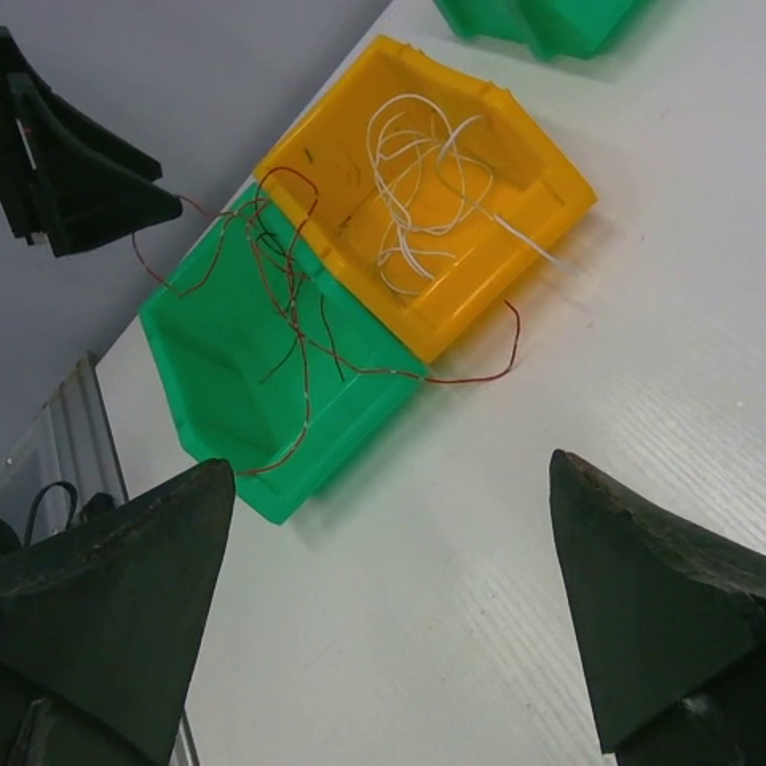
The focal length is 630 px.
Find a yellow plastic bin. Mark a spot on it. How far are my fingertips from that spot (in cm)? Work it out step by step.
Where the fingertips would meet: at (389, 468), depth ≈ 14.9 cm
Yellow plastic bin: at (541, 195), depth ≈ 30.5 cm
Forward = object depth - fingertip depth = 30.5 - 14.9 = 15.6 cm
Right of the fingertips ≈ 6.9 cm
Down from the fingertips ≈ -11.2 cm
Distance = √(forward² + right² + down²) = √(15.6² + 6.9² + (-11.2)²) = 20.4 cm
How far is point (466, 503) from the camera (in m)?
0.310
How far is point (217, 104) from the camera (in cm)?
55.9
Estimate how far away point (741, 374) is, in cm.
25.7
